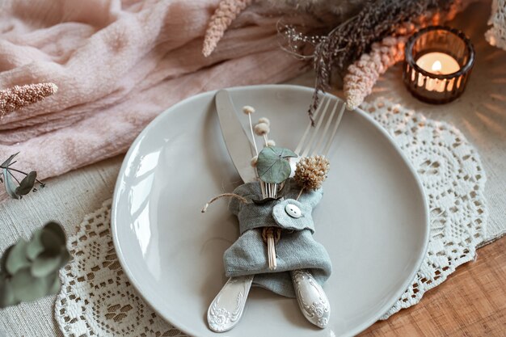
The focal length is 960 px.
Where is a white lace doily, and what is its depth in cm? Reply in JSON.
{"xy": [446, 250], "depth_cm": 82.3}
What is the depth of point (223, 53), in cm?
93.1
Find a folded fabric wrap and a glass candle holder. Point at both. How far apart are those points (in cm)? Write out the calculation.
Folded fabric wrap: at (288, 242), depth ≈ 77.7 cm
Glass candle holder: at (437, 64), depth ≈ 91.9 cm
Gap across the image ≈ 21.8 cm
Depth gap = 91.9 - 77.7 = 14.2 cm
Straight-line distance = sqrt(gap across the image^2 + depth gap^2) = sqrt(21.8^2 + 14.2^2) = 26.0 cm
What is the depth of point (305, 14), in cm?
92.8
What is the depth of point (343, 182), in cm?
84.7
